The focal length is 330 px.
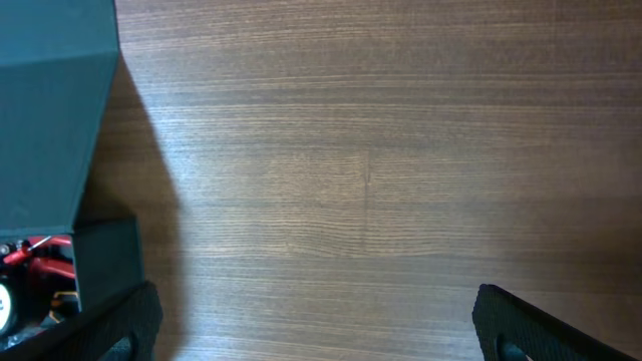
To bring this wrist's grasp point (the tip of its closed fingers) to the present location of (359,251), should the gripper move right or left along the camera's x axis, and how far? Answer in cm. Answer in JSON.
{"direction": "right", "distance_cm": 4.1}

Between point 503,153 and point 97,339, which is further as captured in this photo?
point 503,153

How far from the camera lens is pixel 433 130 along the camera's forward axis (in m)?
0.304

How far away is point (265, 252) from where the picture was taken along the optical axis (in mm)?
323

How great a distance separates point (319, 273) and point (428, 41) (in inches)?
9.55

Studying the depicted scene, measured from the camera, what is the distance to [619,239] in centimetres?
29.7

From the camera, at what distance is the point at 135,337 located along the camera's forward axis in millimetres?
83

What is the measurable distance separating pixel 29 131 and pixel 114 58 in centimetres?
10.2

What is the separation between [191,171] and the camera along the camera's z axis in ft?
1.061

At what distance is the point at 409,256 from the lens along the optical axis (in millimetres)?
312

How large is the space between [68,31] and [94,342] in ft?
1.228

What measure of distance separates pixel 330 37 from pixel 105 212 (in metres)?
0.286

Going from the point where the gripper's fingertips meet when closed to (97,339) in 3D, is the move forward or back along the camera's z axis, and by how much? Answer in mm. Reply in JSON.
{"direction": "back", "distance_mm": 26}

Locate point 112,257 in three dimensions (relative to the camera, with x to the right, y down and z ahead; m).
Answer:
(-0.187, 0.071, 0.294)

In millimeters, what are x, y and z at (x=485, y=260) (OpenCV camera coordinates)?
(159, 77, 307)

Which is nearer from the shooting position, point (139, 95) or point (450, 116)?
point (450, 116)

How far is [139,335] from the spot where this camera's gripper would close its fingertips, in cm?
4.8

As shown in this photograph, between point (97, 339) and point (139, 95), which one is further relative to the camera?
point (139, 95)

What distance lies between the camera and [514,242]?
0.304m

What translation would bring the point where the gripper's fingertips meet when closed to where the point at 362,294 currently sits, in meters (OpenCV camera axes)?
(0.044, 0.078, 0.223)

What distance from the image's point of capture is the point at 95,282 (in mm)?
273

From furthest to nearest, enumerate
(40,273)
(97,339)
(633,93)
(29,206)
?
(40,273) > (633,93) > (29,206) > (97,339)

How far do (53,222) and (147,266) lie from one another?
103mm

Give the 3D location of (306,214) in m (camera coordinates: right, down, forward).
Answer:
(-0.011, 0.034, 0.317)

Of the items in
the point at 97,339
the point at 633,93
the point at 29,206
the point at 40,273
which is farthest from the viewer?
the point at 40,273

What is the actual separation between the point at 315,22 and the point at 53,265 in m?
0.354

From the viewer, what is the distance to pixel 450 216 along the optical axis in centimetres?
30.7
